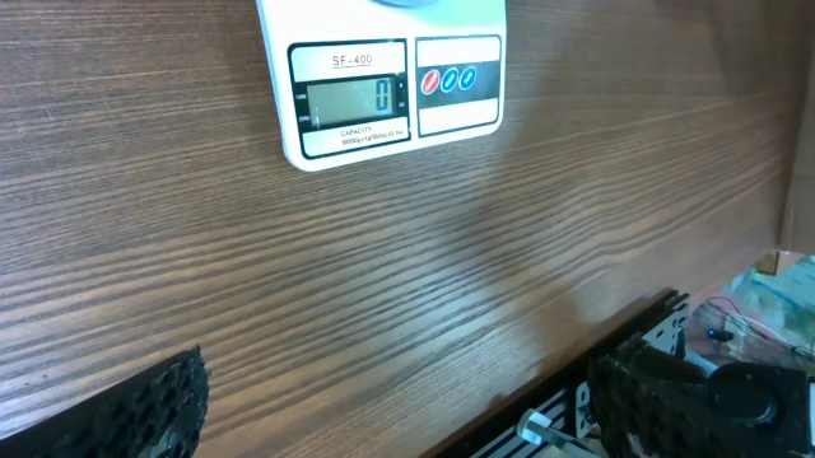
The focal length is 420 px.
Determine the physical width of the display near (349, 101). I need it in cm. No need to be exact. around 2 cm
